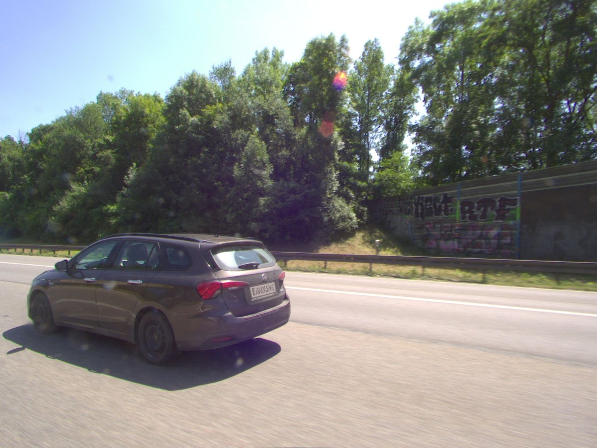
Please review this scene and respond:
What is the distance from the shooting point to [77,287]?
495cm

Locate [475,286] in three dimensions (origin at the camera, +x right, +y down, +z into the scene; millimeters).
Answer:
(5318, 1820, 11053)

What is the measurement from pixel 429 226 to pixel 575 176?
30.3ft

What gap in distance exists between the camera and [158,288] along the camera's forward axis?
4.20 meters

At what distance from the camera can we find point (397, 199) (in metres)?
28.4

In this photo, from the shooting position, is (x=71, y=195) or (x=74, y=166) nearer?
(x=71, y=195)

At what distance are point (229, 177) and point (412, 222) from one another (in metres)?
14.9

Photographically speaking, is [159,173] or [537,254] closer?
[537,254]

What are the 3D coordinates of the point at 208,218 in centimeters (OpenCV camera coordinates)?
(-720, -45, 2928)

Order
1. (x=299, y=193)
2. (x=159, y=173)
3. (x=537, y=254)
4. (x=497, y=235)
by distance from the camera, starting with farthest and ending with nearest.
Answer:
1. (x=159, y=173)
2. (x=299, y=193)
3. (x=497, y=235)
4. (x=537, y=254)

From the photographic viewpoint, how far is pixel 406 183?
2802 cm

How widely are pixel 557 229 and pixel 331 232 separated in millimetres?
13478

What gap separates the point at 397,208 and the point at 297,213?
25.2 ft

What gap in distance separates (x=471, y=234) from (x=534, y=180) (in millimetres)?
4473

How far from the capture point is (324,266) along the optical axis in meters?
18.6

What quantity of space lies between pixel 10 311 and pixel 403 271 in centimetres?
1353

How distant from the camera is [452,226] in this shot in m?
23.2

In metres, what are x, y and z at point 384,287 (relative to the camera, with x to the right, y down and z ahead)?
(2.52, 1.79, 10.74)

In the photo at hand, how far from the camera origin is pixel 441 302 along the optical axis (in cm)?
837

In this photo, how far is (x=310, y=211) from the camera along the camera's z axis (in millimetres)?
25045

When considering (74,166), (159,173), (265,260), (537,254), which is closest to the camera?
(265,260)

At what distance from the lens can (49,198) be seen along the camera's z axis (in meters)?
42.1
